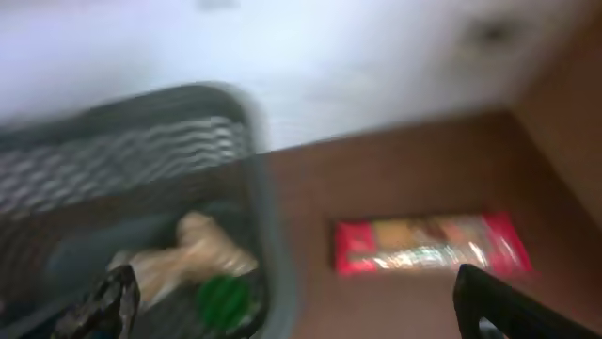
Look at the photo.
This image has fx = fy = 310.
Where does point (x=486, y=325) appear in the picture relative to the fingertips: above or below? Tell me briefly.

In the picture, point (x=486, y=325) is below the fingertips.

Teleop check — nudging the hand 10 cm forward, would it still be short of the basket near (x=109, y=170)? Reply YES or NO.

YES.

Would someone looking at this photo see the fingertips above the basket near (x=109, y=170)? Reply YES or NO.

NO.

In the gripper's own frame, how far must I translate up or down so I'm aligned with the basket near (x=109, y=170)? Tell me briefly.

The gripper should go 10.6 cm down.

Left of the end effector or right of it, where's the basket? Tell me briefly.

The answer is left.

